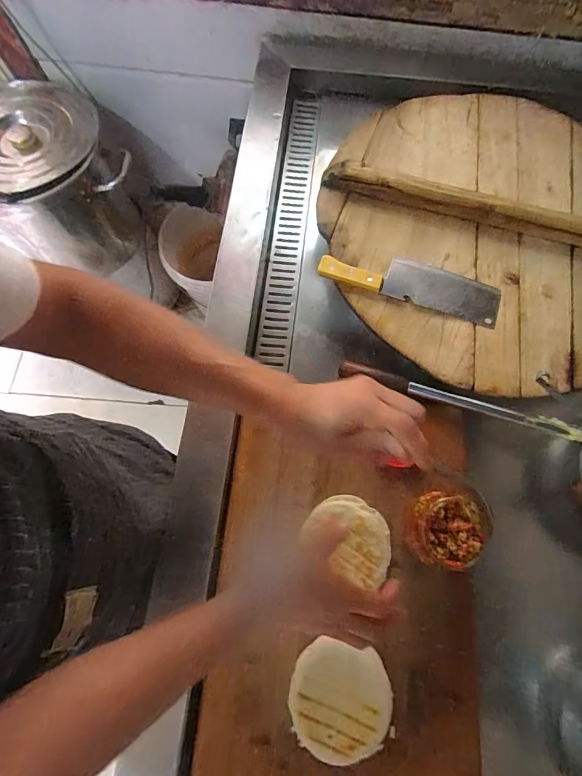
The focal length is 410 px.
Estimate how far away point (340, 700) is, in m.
0.44
